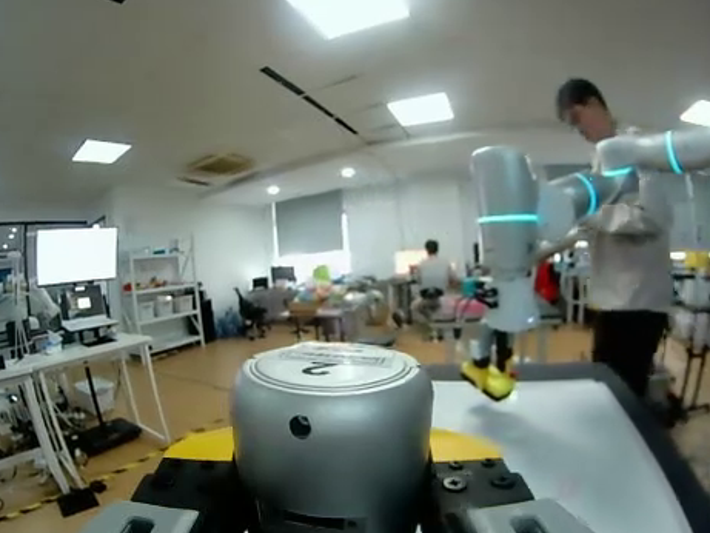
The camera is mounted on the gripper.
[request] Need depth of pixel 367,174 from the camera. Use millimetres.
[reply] 5142 millimetres
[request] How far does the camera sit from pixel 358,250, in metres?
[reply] 5.607 metres
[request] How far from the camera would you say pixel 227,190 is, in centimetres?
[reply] 502.6 centimetres
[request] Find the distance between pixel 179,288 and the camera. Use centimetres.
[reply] 440.0 centimetres
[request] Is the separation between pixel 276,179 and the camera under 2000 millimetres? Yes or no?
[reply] no
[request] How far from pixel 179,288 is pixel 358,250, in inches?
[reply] 118.2 inches
